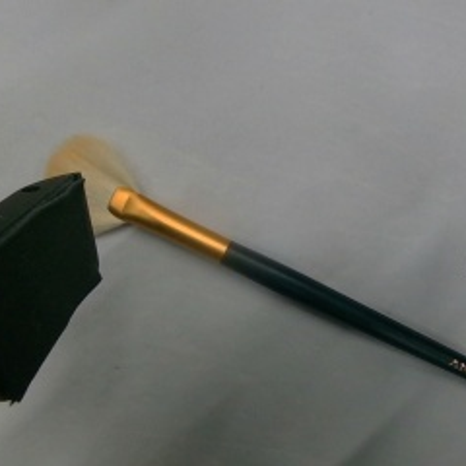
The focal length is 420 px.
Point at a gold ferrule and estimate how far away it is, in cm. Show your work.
Location: (133, 208)
Edge pixels: (110, 198), (227, 247)
Size in the image = √((227 − 110)² + (247 − 198)²) = 127 px
Actual size ≈ 3.6 cm
Distance = focal length × actual size / size in the image = 420 × 3.6 / 127 = 11.9 cm
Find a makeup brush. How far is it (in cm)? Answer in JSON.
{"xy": [84, 156], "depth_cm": 12.4}
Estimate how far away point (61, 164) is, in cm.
12.3
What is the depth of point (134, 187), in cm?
12.5
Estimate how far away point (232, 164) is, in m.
0.128
